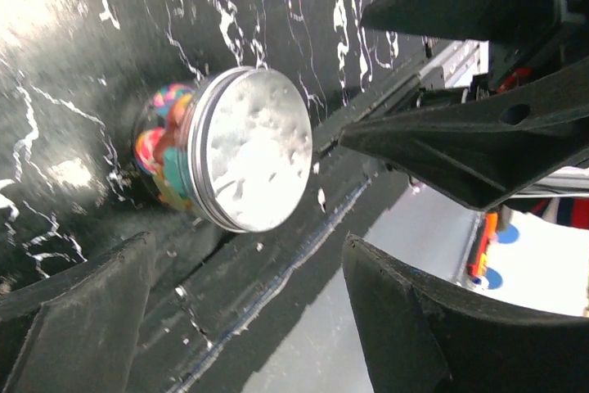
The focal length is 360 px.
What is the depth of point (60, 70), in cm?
17.0
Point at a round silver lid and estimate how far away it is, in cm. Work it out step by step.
Pixel: (255, 163)
Edges: (253, 231), (259, 68)
Span in pixels = sqrt((259 - 253)^2 + (231 - 68)^2) = 163 px
Real span: about 7.9 cm
Depth = focal length * real span / span in pixels = 360 * 7.9 / 163 = 17.4 cm
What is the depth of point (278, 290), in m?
0.307
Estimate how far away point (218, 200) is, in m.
0.160
